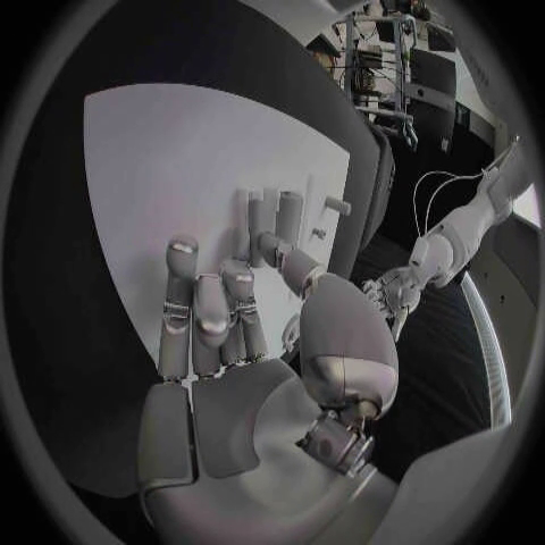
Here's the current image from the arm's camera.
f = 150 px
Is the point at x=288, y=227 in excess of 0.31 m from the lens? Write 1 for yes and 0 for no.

0

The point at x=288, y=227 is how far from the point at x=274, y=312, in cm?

~14.3 cm

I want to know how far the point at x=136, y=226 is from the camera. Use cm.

~8.1 cm

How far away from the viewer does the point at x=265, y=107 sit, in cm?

~11.5 cm

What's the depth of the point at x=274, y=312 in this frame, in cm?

~26.4 cm

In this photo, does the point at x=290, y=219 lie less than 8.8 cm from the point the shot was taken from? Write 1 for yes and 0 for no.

0

